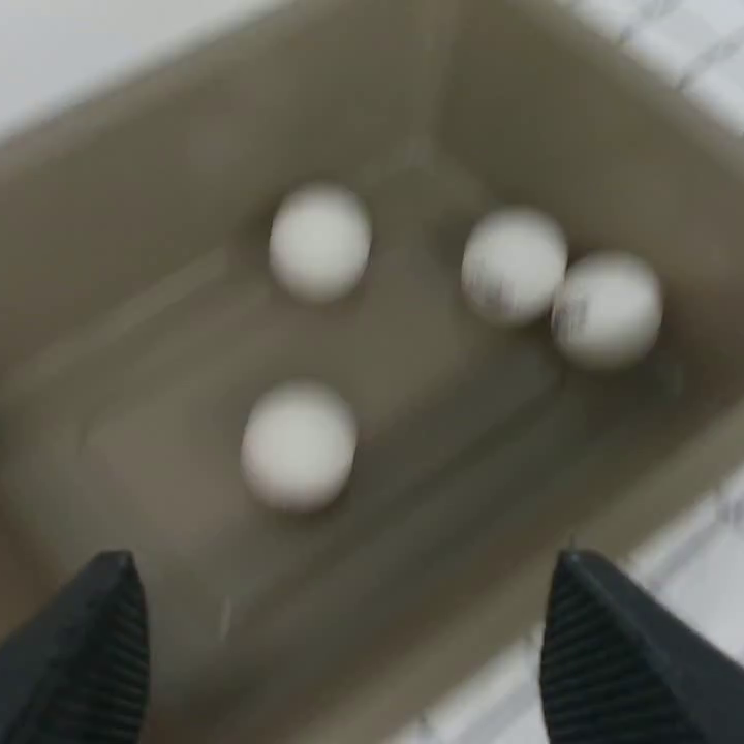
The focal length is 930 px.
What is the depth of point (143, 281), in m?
0.363
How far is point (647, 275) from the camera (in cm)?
36.8
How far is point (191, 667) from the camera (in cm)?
31.4
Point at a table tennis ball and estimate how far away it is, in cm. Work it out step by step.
Location: (319, 241)
Edges: (270, 243), (370, 243)
Apparent size = 370 - 270 = 100 px
Physical size ≈ 3.9 cm
Distance from the camera = focal length * physical size / apparent size = 930 * 3.9 / 100 = 36.3 cm
